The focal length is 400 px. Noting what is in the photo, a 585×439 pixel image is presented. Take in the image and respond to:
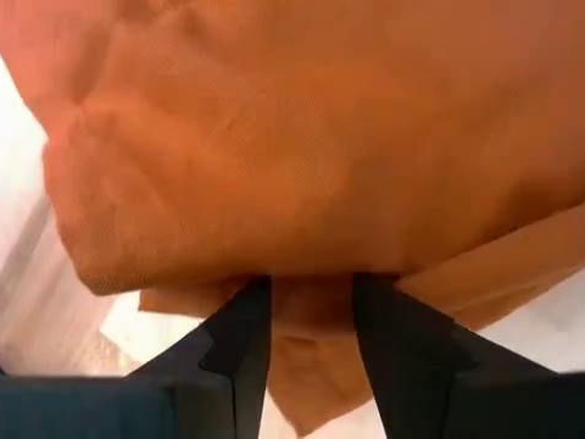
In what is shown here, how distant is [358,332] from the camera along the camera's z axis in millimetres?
100

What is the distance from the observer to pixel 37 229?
0.536 ft

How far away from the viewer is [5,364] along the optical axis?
0.599 ft

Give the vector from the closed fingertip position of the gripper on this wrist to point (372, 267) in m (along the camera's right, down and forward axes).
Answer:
(0.016, -0.007, 0.003)

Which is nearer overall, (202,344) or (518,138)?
(202,344)

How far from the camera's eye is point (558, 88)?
0.107m

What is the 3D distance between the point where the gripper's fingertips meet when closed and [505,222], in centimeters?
5.7

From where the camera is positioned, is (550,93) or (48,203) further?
(48,203)

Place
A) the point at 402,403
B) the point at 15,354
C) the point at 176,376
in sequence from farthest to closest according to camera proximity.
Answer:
the point at 15,354, the point at 402,403, the point at 176,376

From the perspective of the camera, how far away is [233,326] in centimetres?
7.2

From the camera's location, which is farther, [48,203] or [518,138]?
[48,203]

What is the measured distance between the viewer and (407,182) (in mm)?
110

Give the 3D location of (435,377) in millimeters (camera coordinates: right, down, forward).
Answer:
(23, 25, 63)

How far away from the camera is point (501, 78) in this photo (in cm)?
10.9

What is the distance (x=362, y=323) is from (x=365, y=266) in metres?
0.020

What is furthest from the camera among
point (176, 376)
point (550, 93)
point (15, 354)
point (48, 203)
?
point (15, 354)

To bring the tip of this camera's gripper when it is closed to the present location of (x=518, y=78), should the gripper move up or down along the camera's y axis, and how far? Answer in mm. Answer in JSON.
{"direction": "up", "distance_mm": 58}

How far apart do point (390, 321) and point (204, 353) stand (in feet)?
0.124

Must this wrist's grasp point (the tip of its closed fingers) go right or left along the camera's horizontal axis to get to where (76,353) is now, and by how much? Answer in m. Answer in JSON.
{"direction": "left", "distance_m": 0.102}

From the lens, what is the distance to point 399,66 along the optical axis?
0.111 metres

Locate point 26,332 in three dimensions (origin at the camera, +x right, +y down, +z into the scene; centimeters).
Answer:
(-12.3, 5.2, 17.6)

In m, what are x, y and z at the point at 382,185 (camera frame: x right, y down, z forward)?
(0.024, -0.009, 0.110)

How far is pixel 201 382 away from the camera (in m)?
0.042

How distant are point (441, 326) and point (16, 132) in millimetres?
173

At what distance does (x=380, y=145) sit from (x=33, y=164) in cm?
14.0

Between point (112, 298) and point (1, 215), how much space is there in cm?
6.4
